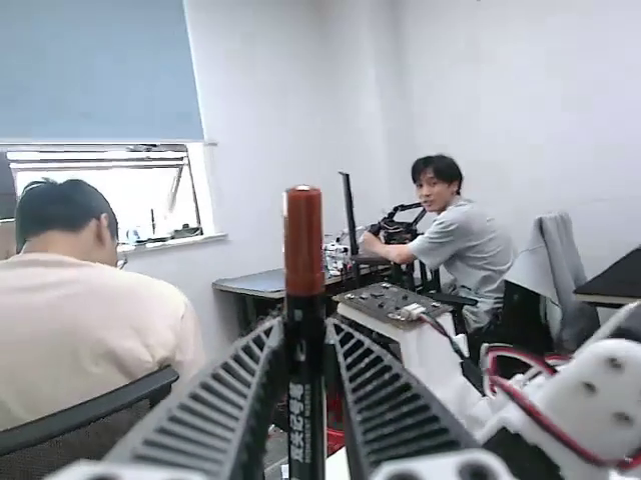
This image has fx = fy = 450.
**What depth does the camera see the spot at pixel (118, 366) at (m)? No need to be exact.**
0.7 metres.

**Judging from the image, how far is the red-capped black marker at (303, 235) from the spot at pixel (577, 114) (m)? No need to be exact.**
2.4 metres.

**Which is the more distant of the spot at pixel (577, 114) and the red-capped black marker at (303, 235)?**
The spot at pixel (577, 114).

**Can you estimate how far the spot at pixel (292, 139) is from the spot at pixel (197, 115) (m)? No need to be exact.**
0.6 metres.

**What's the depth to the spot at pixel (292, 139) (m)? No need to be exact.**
2.7 metres.

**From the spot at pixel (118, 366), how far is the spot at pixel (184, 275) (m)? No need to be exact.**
1.7 metres.

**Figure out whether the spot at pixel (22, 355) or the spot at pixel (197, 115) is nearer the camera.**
The spot at pixel (22, 355).

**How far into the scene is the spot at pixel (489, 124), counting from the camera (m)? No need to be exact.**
2.4 metres.

